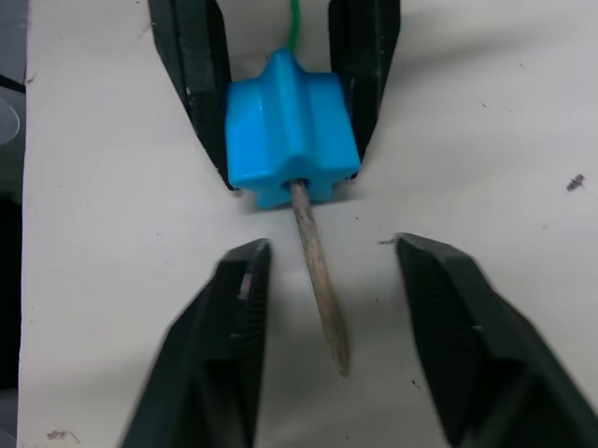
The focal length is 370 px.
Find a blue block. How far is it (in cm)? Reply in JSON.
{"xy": [290, 131], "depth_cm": 8.3}
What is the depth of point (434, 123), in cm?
11.5
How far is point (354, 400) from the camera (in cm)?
8.5
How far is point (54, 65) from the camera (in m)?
0.125
